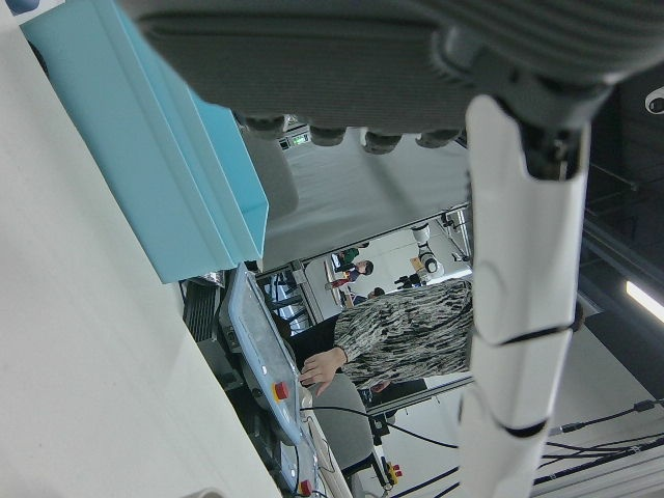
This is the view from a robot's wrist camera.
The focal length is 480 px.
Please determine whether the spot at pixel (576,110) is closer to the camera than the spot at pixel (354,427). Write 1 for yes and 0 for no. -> 1
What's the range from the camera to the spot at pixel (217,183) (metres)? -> 0.531 m
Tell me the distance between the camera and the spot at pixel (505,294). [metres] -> 0.087 m
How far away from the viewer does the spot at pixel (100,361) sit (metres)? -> 0.400 m
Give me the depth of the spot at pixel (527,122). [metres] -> 0.072 m
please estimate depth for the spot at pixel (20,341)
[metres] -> 0.321 m
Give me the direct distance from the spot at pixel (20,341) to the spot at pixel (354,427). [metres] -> 1.609 m
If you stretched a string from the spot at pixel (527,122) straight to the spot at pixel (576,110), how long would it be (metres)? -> 0.007 m
